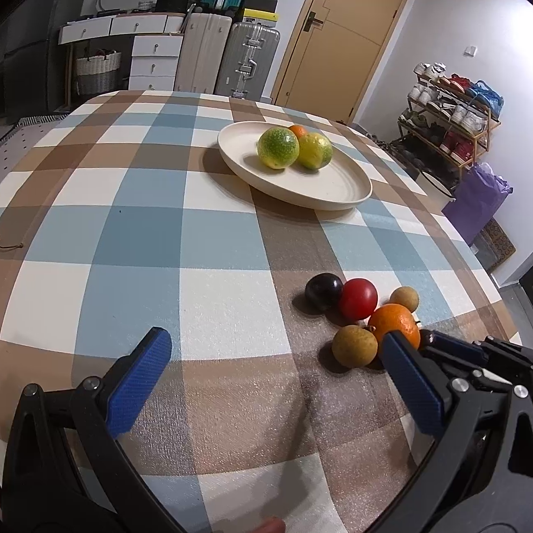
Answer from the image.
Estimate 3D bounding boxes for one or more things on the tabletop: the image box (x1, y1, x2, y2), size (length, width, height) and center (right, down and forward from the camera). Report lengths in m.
black round fruit: [305, 273, 343, 312]; [0.021, 0.021, 0.025]; [0.036, 0.020, 0.167] m

